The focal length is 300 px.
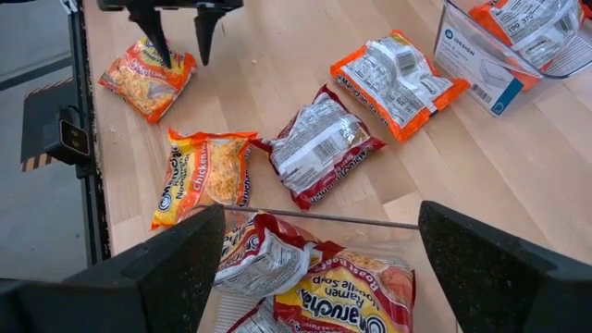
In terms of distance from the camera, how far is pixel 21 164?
1.376 meters

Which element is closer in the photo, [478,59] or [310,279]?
[310,279]

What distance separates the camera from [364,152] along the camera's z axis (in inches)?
14.14

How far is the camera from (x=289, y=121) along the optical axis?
1.345 feet

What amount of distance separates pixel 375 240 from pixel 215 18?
1.194ft

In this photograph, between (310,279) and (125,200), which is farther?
(125,200)

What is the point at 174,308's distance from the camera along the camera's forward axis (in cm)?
7.1

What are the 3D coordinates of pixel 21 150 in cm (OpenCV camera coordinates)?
(-130.2, -7.5, 140.5)

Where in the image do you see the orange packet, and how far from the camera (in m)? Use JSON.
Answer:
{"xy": [149, 78], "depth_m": 0.426}

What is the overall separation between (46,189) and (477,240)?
1.695 meters

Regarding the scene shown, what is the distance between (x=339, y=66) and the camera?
0.416 m

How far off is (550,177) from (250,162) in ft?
1.170

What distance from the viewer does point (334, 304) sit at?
0.251m

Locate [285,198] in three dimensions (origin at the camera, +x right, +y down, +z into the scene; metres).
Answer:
(-0.013, 0.040, 0.369)

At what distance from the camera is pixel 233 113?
0.428 metres

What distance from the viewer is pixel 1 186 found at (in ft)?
4.428

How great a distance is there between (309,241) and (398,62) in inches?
10.54

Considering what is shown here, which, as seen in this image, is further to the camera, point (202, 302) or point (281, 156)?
point (281, 156)
